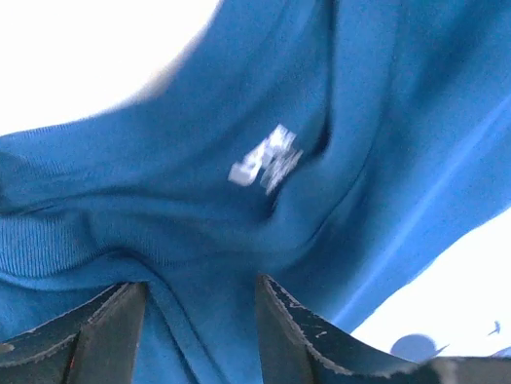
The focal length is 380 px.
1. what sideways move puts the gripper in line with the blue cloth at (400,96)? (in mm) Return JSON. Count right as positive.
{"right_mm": 69}
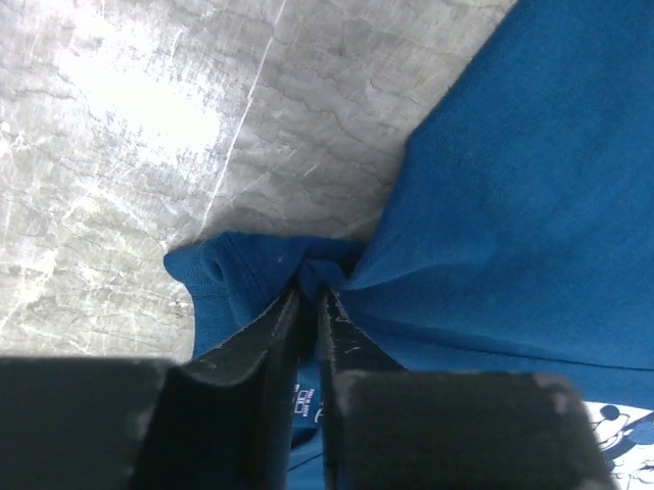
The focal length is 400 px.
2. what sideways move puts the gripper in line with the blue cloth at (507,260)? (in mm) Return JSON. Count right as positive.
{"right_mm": 75}
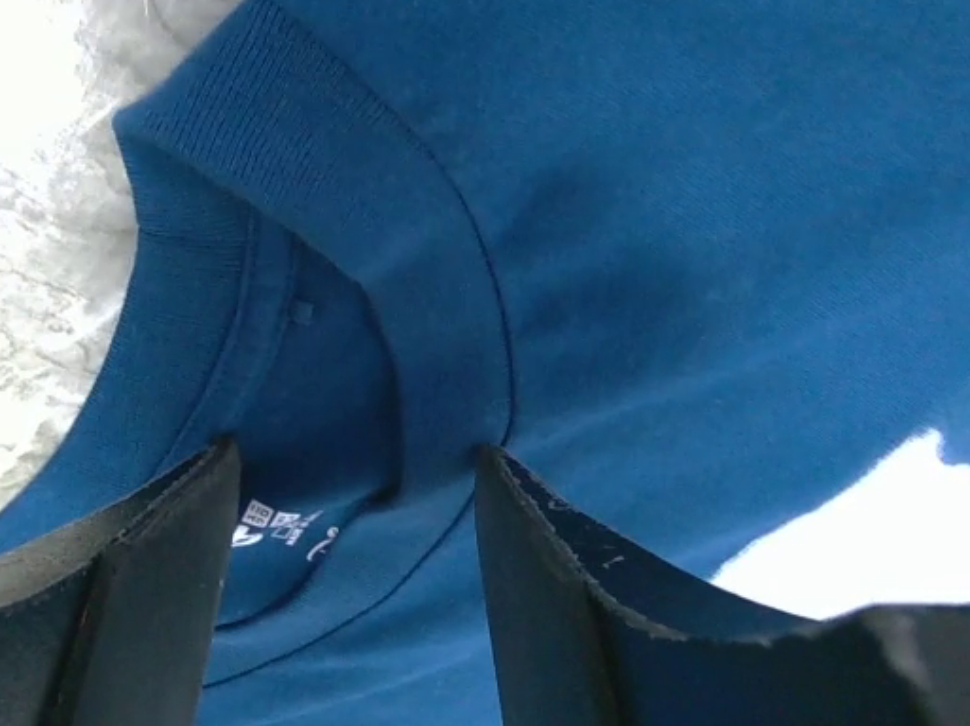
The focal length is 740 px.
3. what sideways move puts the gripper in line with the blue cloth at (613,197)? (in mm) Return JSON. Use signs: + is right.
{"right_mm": 46}
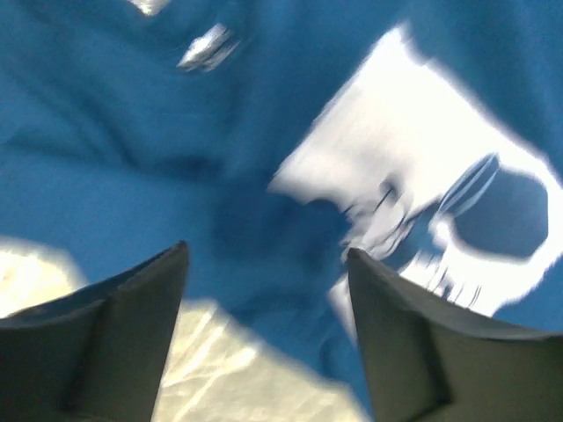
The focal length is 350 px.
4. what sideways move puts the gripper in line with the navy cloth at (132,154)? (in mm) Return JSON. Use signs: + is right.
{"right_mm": -75}
